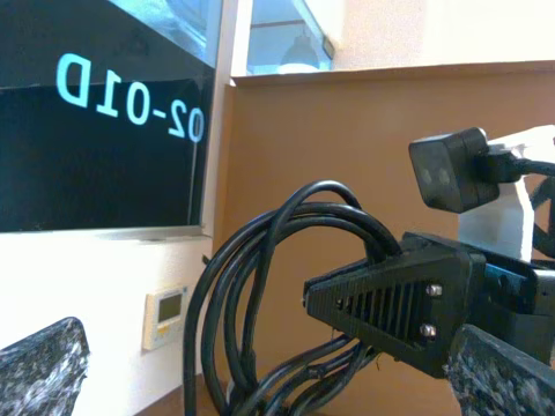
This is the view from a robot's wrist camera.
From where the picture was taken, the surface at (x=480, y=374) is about 3.3 in away.
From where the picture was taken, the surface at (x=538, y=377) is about 2.6 in away.
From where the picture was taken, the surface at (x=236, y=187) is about 39.4 in away.
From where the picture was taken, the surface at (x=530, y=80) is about 27.0 in away.
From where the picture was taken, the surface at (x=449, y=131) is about 29.8 in away.
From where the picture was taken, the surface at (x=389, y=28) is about 75.2 in away.
